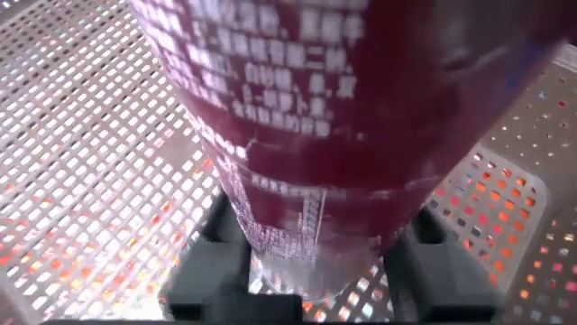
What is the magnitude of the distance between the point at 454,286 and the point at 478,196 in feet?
0.587

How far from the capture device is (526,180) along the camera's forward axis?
217 millimetres

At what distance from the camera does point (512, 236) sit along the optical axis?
207mm

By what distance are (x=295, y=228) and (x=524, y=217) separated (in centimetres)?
22.3

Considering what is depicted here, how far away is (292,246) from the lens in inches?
2.83

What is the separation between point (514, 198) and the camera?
0.214m

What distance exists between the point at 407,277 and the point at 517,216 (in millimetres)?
186

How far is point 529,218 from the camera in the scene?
0.209 metres

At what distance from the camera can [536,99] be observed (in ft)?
0.642

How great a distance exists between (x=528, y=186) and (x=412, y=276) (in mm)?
200

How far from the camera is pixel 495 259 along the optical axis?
0.667 feet

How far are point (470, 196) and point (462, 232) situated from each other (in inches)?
1.10

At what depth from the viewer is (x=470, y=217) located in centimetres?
21.4

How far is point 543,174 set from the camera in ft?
0.692

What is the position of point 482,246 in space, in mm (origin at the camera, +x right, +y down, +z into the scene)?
(136, 57, 207)

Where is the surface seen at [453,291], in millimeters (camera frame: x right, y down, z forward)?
(39, 29, 69)

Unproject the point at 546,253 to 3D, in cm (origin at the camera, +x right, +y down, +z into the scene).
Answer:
(16.8, 5.7, 19.2)

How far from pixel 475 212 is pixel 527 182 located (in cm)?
4.5
